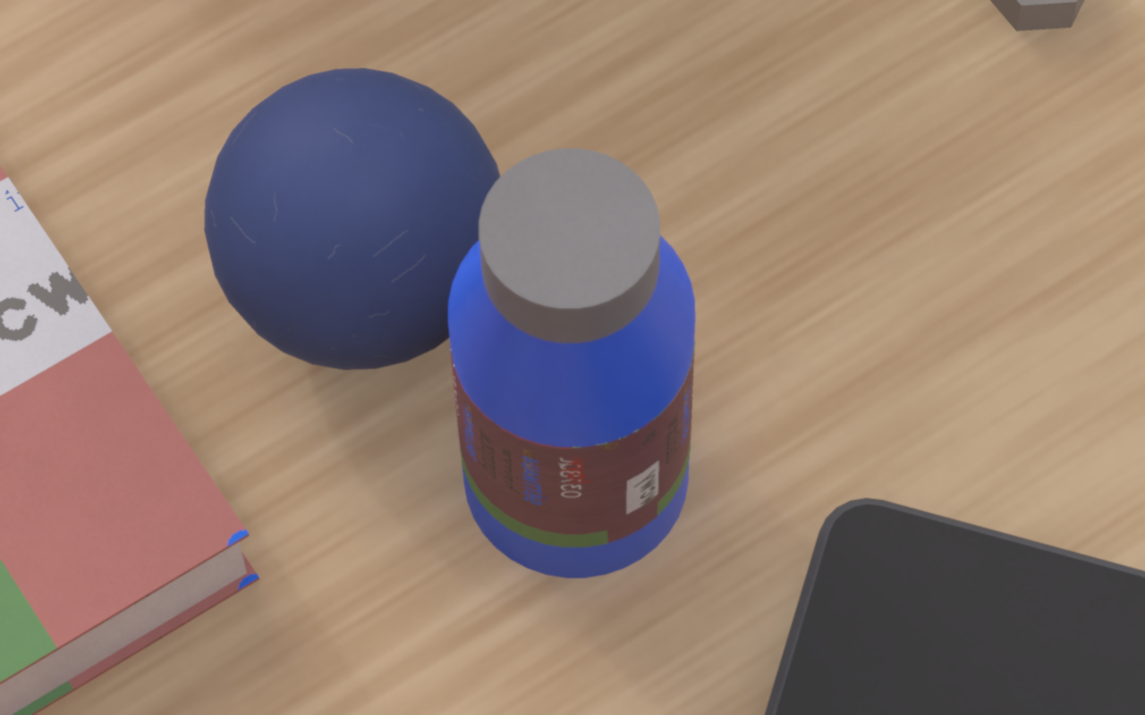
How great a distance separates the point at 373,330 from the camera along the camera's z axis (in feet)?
2.163

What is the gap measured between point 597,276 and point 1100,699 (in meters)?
0.135

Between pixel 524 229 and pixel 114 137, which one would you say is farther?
pixel 114 137

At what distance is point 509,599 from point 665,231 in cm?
8.3

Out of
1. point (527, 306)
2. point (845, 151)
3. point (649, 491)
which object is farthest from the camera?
point (845, 151)

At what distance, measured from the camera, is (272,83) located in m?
0.724

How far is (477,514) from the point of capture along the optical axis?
67.6 cm

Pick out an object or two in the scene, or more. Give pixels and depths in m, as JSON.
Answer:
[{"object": "ball", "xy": [347, 216], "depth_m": 0.649}]

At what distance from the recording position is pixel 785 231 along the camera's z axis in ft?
2.321

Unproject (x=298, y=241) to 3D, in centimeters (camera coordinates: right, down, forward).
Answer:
(-4.9, -2.1, 65.1)

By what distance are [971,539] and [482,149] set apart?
0.116 m

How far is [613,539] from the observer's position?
66.2cm

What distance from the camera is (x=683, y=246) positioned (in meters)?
0.706

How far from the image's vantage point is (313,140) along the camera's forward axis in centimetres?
65.3

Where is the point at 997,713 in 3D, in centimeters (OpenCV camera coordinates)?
(7.7, 6.5, 65.5)

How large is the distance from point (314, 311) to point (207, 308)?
51 mm

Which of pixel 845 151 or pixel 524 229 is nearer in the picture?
pixel 524 229

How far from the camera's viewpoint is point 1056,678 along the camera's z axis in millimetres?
658
